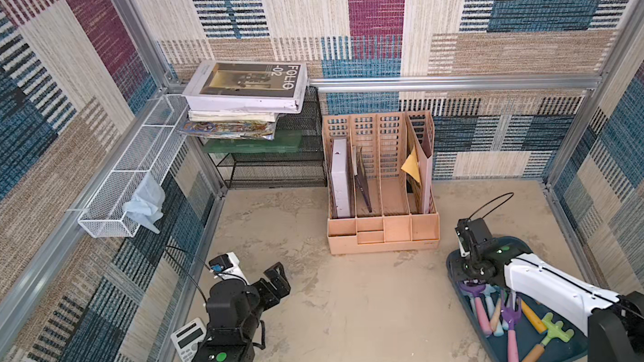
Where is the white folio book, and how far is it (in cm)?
(215, 86), 84.9 cm
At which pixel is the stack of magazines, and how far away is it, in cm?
(224, 125), 83.8 cm
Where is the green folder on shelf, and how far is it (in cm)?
(283, 142), 103.2 cm
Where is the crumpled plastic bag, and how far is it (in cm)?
(146, 207), 67.3 cm
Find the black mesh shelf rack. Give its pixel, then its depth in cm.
(304, 168), 122.8 cm
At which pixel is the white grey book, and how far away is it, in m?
(340, 170), 0.970 m
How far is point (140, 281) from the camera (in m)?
0.856
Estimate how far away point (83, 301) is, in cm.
68.1
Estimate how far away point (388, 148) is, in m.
1.167
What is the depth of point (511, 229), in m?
1.103
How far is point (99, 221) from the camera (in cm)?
68.1
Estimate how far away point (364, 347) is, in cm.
87.6
